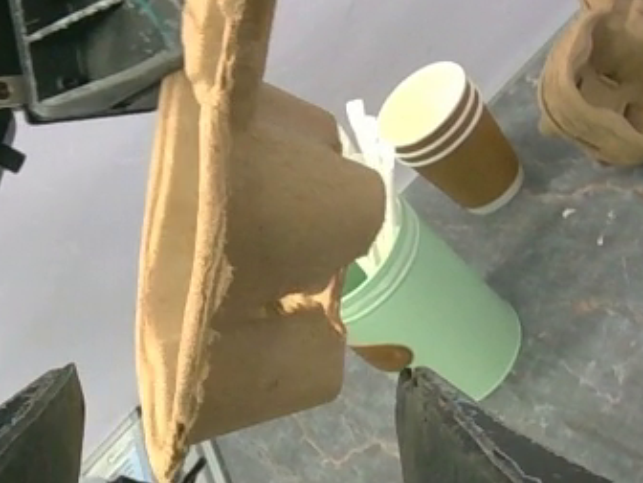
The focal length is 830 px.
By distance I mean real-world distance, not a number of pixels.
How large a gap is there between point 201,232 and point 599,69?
58.5 centimetres

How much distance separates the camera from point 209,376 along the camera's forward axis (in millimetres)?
177

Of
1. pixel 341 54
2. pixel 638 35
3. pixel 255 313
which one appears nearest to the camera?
pixel 255 313

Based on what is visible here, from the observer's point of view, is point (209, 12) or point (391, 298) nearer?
point (209, 12)

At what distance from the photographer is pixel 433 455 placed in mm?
120

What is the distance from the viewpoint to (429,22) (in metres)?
0.868

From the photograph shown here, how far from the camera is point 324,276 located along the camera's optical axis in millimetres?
188

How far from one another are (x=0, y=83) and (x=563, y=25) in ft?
2.460

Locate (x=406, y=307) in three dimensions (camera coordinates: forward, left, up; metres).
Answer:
(0.575, -0.057, -0.046)

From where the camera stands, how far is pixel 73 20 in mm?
248

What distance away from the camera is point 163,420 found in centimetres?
19.2

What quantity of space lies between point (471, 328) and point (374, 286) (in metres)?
0.097

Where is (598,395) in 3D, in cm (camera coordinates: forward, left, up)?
(57.5, -18.6, -10.6)

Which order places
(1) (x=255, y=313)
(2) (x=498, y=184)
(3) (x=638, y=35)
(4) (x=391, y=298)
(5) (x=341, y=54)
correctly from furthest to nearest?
(5) (x=341, y=54) > (2) (x=498, y=184) > (3) (x=638, y=35) > (4) (x=391, y=298) > (1) (x=255, y=313)

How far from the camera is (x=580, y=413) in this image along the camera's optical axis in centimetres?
57.7

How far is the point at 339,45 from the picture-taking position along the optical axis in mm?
845

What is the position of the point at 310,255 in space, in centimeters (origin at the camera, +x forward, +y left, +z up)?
(17.9, 0.3, -0.3)

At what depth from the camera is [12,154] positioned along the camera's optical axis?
38.1 centimetres

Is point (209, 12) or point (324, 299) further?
point (324, 299)

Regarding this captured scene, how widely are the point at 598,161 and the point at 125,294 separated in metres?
0.491

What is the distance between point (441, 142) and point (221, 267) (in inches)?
21.00

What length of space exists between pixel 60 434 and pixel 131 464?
81.4 centimetres

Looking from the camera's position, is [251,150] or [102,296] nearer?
[251,150]
